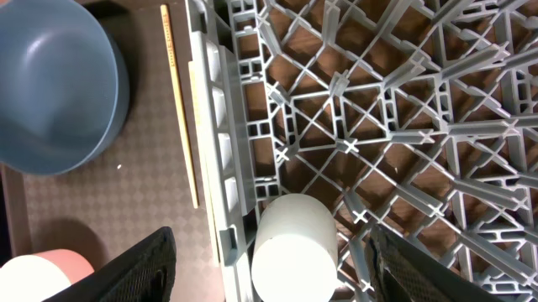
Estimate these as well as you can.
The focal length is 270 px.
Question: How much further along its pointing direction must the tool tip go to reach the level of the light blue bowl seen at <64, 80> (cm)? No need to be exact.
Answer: 28

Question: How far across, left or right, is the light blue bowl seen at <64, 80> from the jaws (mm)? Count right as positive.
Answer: -259

